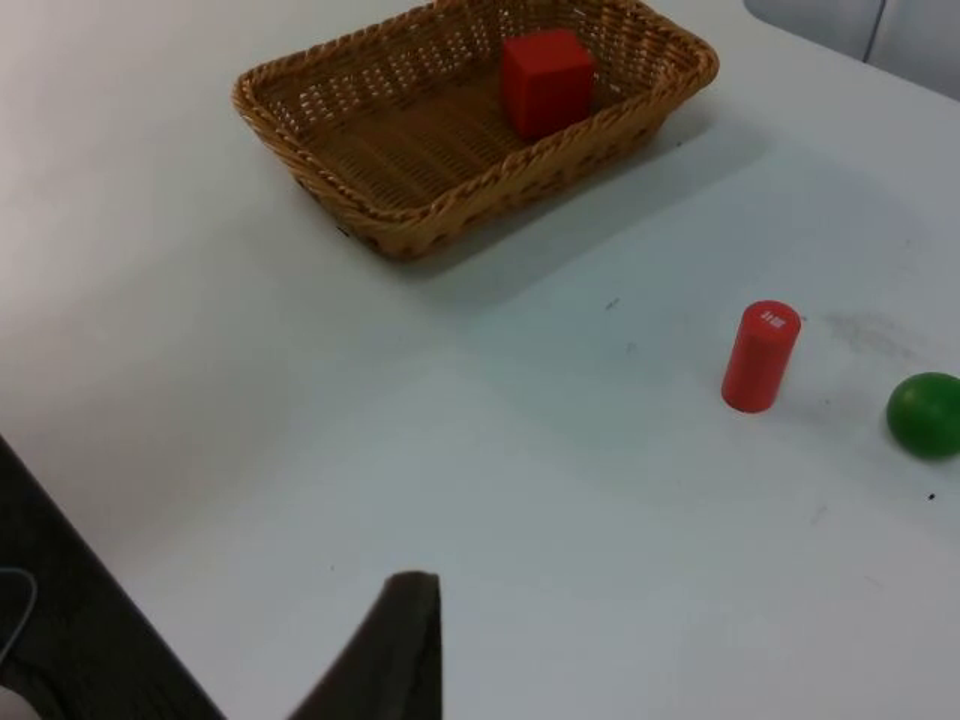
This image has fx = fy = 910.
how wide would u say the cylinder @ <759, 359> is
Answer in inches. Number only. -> 1.1
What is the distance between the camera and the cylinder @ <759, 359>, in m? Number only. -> 0.470
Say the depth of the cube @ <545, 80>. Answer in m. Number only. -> 0.604
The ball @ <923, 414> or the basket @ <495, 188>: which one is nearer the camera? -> ball
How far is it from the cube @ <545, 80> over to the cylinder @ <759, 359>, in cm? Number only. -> 25.2
